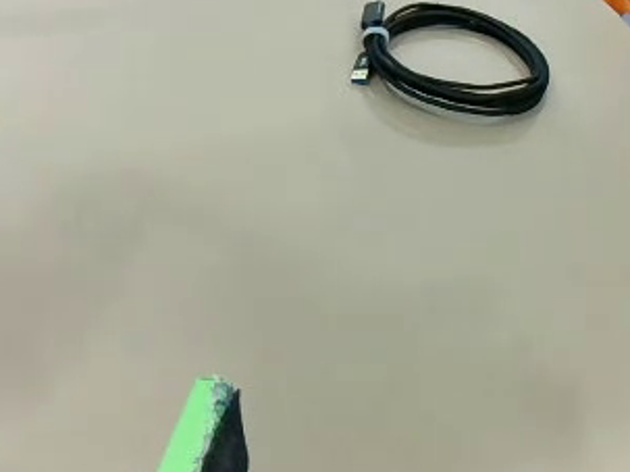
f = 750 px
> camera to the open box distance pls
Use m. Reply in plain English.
I can't answer that: there isn't an open box in the photo.
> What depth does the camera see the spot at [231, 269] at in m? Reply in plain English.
Relative to the camera, the spot at [231, 269] sits at a depth of 0.434 m.
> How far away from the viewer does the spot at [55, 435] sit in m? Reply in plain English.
From the lens, the spot at [55, 435] is about 0.355 m away.
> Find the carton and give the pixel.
No carton in view, so I can't say.
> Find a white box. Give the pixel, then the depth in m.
I can't see the white box here.
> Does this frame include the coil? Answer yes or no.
Yes
